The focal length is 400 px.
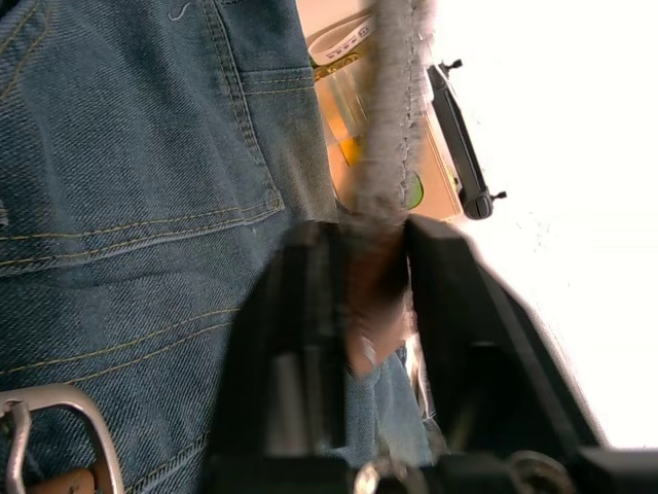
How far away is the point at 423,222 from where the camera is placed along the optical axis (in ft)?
0.286

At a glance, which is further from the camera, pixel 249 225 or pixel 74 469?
pixel 249 225

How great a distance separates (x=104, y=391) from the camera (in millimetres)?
114

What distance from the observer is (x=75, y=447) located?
99 millimetres

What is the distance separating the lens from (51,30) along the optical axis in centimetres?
14.4

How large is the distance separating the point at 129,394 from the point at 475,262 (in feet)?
0.354

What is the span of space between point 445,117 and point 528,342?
1.601 feet

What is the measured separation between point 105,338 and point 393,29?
115mm

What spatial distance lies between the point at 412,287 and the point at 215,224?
13.1 centimetres

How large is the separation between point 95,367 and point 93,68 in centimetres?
11.7

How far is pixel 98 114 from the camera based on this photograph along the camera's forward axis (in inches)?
6.04

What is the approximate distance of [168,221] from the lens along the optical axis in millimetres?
167

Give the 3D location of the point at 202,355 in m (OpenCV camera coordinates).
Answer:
(-0.047, 0.043, 0.150)

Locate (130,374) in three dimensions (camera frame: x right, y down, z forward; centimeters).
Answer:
(-6.1, 4.1, 12.3)

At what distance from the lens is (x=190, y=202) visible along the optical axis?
186mm

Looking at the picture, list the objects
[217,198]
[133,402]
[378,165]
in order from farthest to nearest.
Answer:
[217,198]
[133,402]
[378,165]

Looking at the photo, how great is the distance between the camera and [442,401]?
0.233ft

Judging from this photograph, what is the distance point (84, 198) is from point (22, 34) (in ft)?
0.188

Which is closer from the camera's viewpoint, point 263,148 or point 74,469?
point 74,469

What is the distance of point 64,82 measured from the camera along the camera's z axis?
0.470 feet

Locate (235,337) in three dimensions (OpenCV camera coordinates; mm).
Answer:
(-16, 17, 70)

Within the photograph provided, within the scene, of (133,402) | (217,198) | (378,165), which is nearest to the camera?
(378,165)

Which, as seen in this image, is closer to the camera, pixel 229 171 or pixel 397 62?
pixel 397 62
